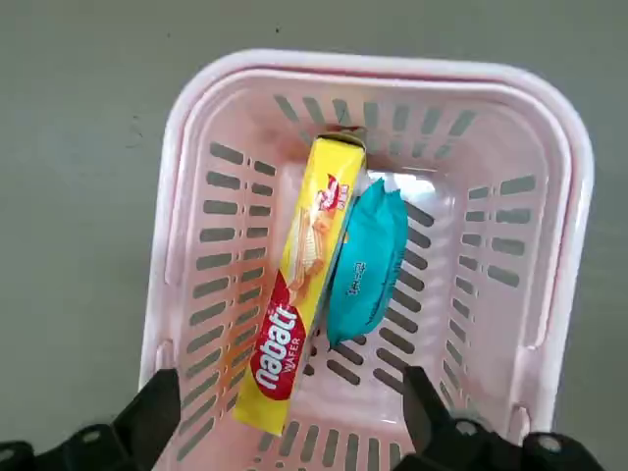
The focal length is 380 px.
### Please estimate the fingertips' distance from the yellow packet at (297, 286). (in centimetres)
Approximately 8.6 centimeters.

### how far forward along the gripper's axis is the pink basket at (196, 226) relative to the finger tips
(in centimetres)
Approx. 6.0 centimeters.

### How much left-right adjustment before the fingers are lined up with the pink basket at (196, 226) in centimetres?
Probably 5.7 centimeters to the left.

### How far am I from the small teal packet at (365, 260), measured at the fingertips in centimetres?
roughly 13.7 centimeters

